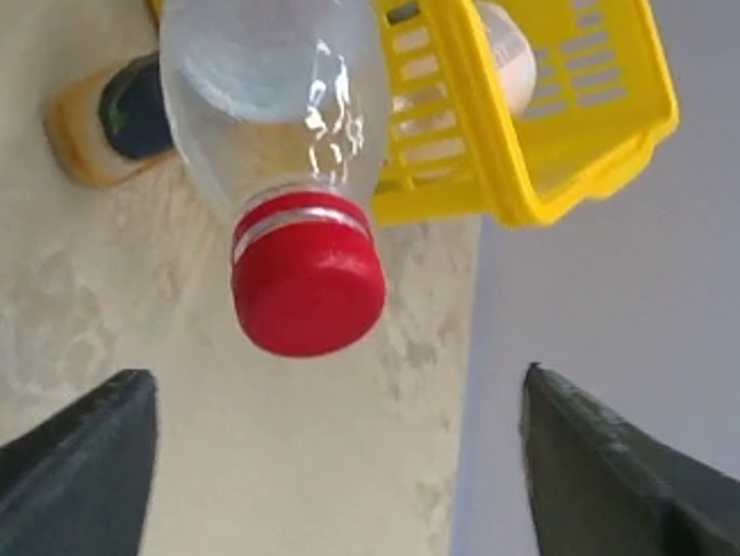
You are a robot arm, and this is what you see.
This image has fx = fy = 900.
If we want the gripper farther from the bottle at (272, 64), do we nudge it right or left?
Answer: Right.
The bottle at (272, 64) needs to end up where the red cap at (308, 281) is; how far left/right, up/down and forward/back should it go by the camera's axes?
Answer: Right by 0.9 cm, down by 5.0 cm, back by 2.7 cm.
